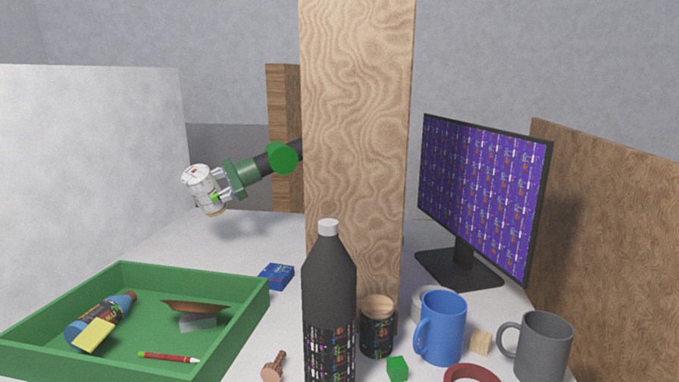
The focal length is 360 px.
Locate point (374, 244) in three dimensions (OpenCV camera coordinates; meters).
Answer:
(0.068, 0.103, 0.702)

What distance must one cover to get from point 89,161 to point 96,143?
54mm

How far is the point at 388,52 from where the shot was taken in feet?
1.95

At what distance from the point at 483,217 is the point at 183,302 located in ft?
2.24

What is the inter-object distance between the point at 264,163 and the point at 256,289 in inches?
13.79

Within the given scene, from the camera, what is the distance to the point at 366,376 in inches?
26.00

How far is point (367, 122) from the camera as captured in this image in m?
0.63

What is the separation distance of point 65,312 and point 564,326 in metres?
0.98

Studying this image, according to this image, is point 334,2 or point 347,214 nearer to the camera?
point 334,2

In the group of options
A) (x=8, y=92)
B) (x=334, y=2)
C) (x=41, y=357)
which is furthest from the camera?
(x=8, y=92)

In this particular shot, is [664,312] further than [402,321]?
No

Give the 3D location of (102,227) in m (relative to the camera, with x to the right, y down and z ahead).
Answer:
(-0.659, 0.102, 1.016)

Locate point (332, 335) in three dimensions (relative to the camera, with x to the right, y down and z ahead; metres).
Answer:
(-0.011, 0.219, 0.554)

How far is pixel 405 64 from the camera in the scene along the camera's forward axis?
59.6 centimetres

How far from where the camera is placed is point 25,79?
786 mm

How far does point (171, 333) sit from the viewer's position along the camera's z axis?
0.76 m

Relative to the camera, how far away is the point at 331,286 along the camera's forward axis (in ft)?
1.73

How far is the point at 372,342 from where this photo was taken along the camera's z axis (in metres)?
0.68

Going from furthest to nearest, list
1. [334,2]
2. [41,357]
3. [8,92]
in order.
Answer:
[8,92], [41,357], [334,2]

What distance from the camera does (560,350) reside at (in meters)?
0.60

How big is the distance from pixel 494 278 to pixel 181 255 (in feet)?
2.93

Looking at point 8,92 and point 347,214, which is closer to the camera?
point 347,214

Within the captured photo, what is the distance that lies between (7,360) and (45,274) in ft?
0.83
